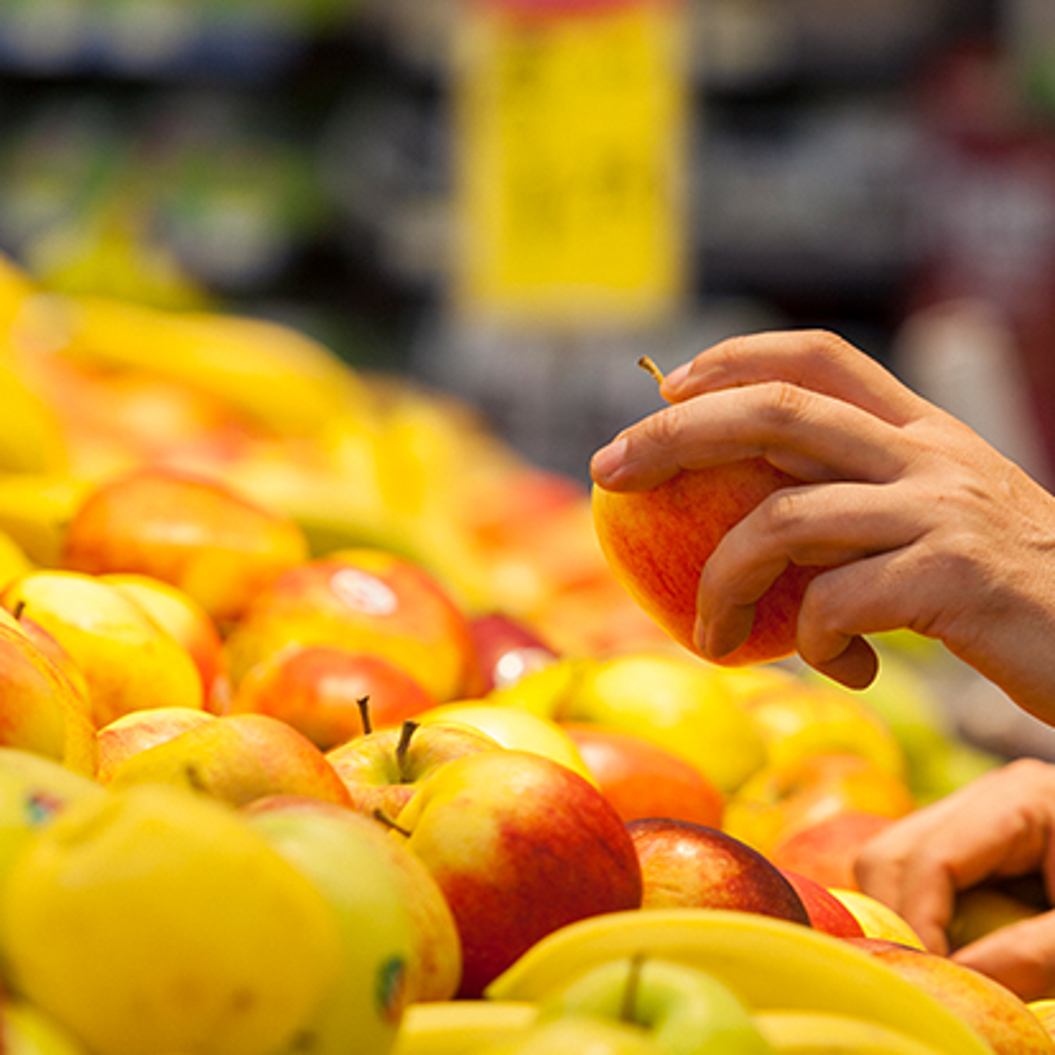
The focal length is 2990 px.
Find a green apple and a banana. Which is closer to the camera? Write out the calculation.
Green apple: at (166, 931), depth: about 72.8 cm
Banana: at (758, 974), depth: about 84.7 cm
Compare the depths: 72.8 < 84.7
Answer: green apple
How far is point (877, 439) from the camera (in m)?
0.976
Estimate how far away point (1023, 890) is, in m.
1.226
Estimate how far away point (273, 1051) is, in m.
0.749
